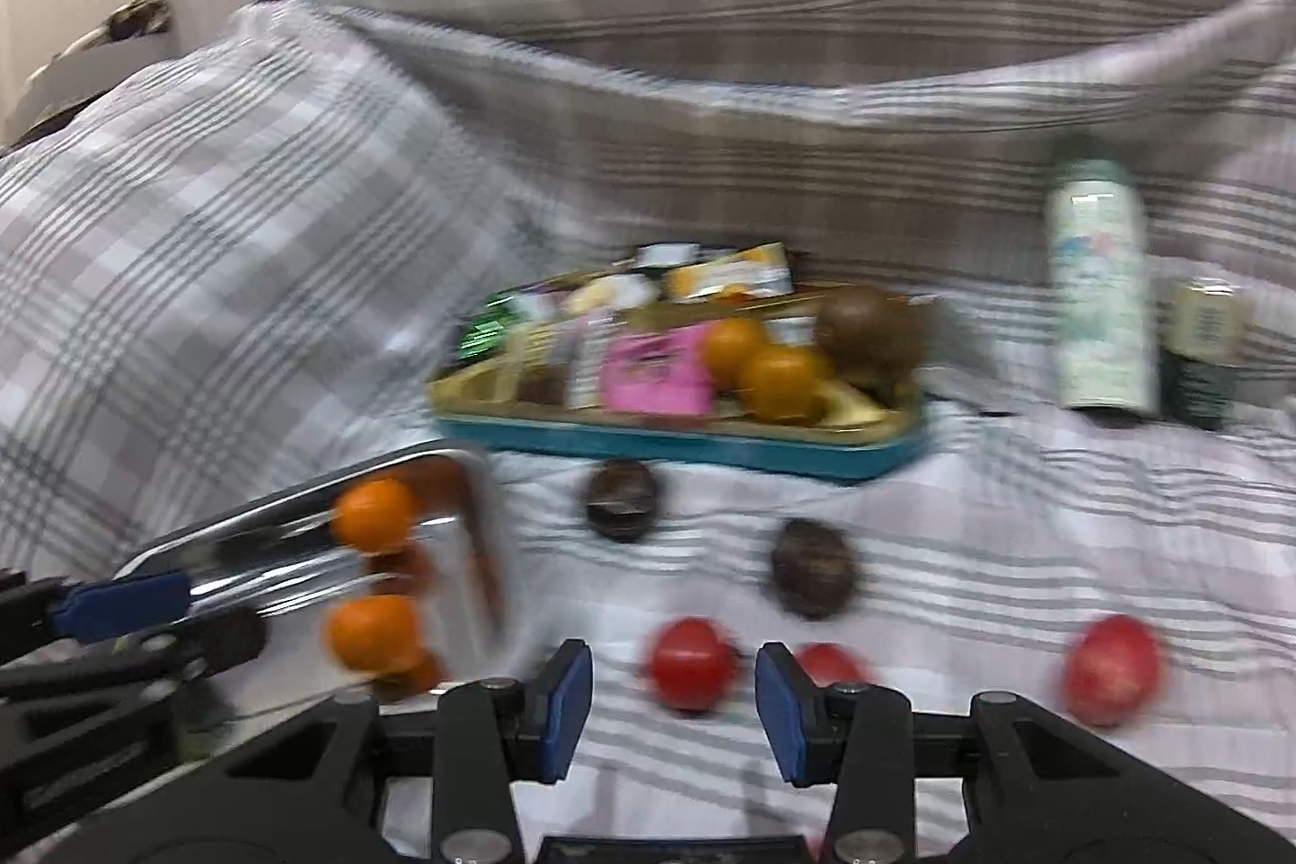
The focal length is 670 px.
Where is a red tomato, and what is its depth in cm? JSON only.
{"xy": [692, 663], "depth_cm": 22.4}
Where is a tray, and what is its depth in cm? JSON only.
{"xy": [472, 488], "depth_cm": 31.3}
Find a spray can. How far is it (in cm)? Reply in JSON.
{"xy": [1097, 281], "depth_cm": 33.4}
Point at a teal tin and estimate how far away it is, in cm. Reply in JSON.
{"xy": [688, 443], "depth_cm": 34.5}
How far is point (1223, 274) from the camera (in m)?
0.32
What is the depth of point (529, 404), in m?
0.38
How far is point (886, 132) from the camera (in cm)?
37.1
